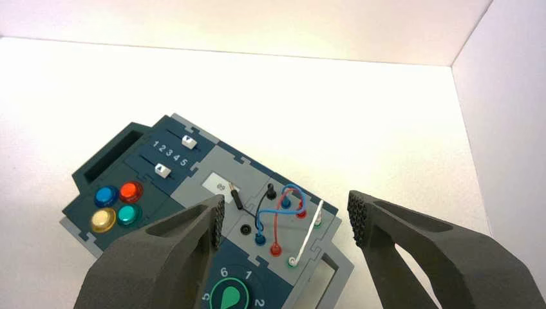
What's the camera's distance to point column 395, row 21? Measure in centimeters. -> About 51.6 cm.
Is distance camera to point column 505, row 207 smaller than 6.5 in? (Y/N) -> N.
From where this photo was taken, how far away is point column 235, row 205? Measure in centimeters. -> Its depth is about 36.1 cm.
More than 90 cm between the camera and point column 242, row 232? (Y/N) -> N.
